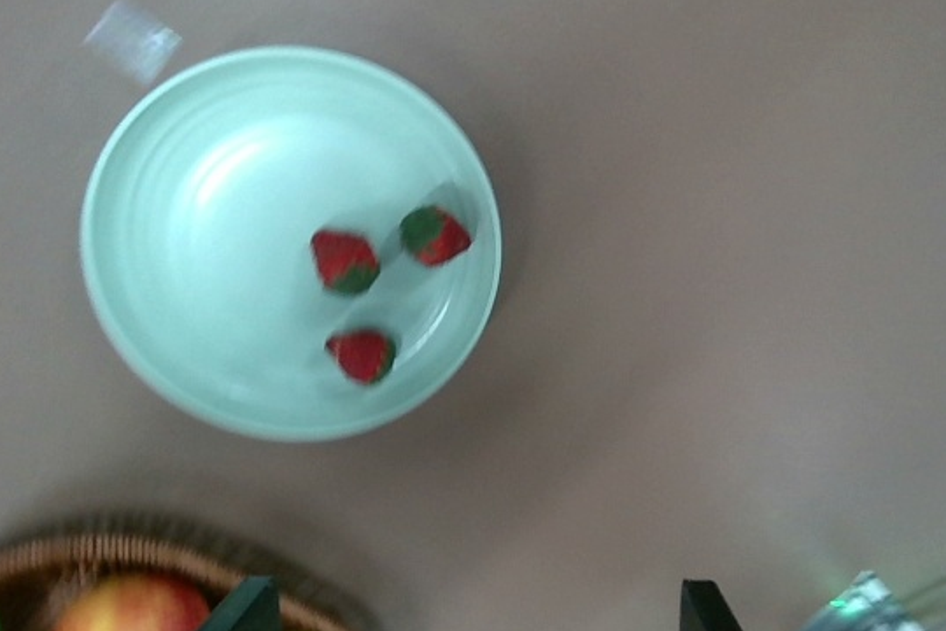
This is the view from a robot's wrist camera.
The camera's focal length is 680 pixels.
<question>10 centimetres forward along the gripper axis — would that still leave it short of the red strawberry at x=433, y=233? Return a boolean.</question>
<answer>true</answer>
<question>If I wanted my jaws lined up with the red strawberry at x=433, y=233, how far would I slide sideways?</question>
<answer>left 4 centimetres</answer>
<question>Gripper-to-plate at x=265, y=146 alignment offset, please.</question>
<answer>left 12 centimetres; up 14 centimetres</answer>
<question>From the camera's perspective on the wrist, up or down to point at the red strawberry at x=433, y=233?</question>
<answer>up</answer>
<question>Distance from the jaw tips to the plate at x=265, y=146 along the approach axis?</question>
<answer>18 centimetres</answer>
